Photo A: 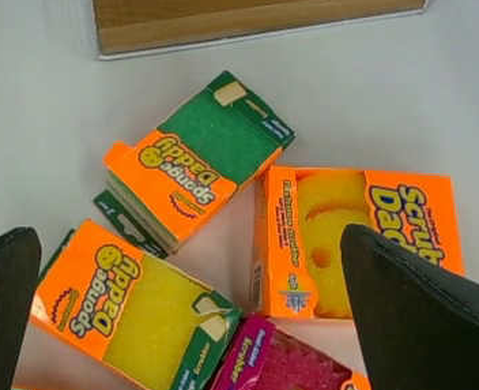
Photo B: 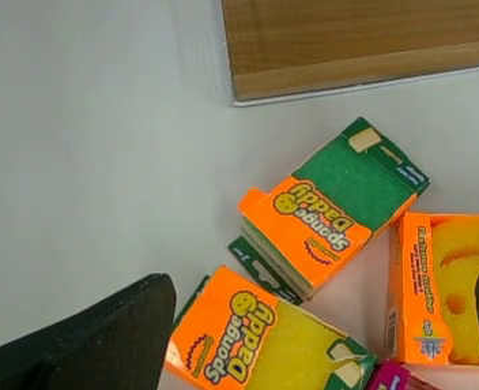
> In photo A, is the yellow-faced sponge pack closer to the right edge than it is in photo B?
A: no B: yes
A: no
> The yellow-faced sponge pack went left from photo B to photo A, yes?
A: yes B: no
A: yes
